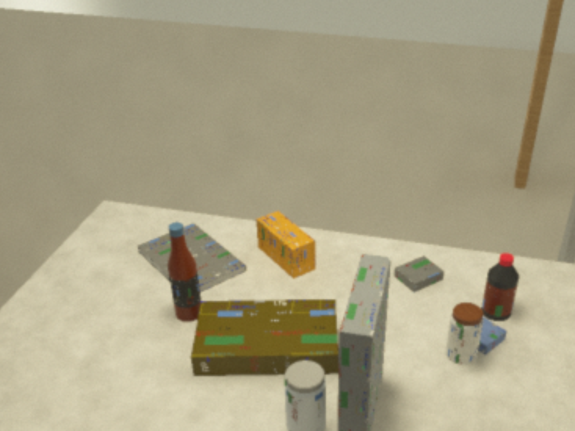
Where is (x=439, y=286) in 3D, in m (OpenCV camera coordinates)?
(0.354, 0.164, 1.580)

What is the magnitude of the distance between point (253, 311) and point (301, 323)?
11.1cm

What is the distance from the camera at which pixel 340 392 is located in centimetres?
110.3

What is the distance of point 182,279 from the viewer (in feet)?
4.728

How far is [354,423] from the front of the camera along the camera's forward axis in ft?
3.724

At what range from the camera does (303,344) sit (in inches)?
53.29

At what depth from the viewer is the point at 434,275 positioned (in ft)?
5.159

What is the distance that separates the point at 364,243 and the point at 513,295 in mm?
425

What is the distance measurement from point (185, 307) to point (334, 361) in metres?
0.355

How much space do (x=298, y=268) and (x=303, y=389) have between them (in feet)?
1.634

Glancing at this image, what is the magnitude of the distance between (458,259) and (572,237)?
1.185 m

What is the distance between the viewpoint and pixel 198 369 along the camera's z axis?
135.2 cm

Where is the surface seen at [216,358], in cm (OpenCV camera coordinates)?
(-13.8, 27.9, 133.5)

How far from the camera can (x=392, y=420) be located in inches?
49.07

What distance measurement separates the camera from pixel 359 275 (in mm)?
1149

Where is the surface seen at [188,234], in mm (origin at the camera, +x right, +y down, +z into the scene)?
(-250, 50, 1762)

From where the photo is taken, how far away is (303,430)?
1.197 metres
